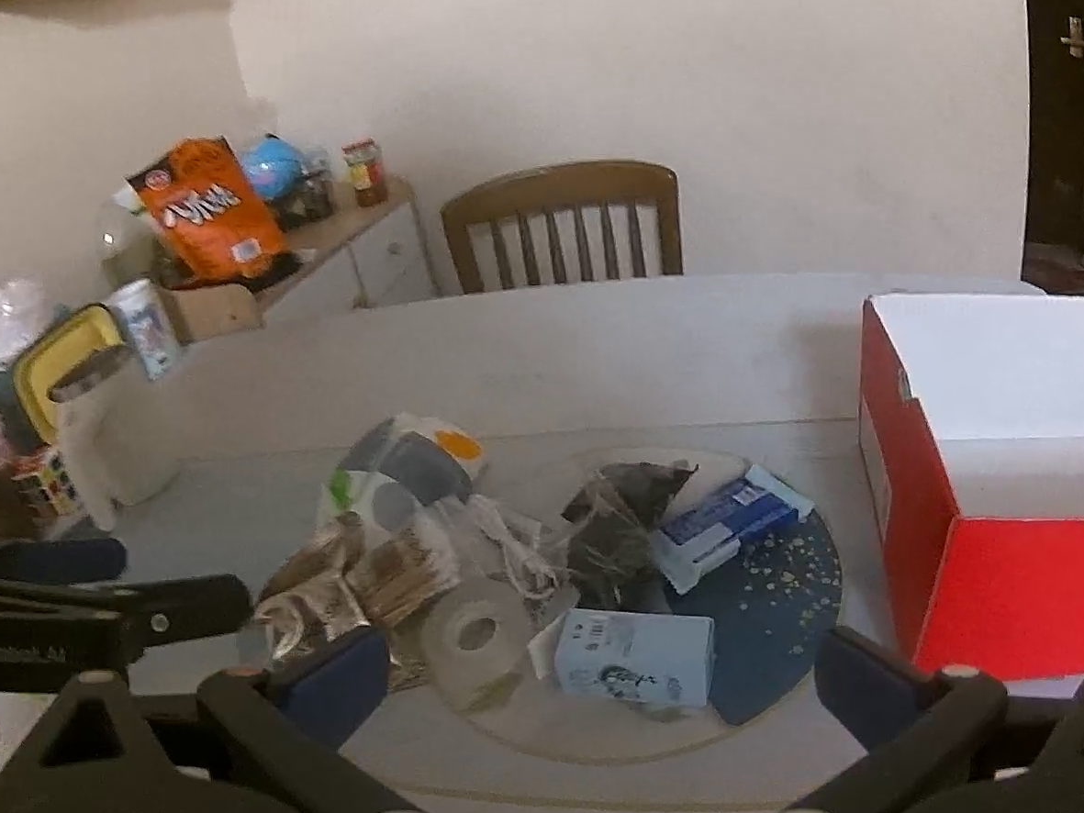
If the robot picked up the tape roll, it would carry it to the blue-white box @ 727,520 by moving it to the right in the frame.
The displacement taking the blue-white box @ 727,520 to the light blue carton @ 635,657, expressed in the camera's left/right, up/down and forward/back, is 5.2 cm left, 5.6 cm down and 7.8 cm back.
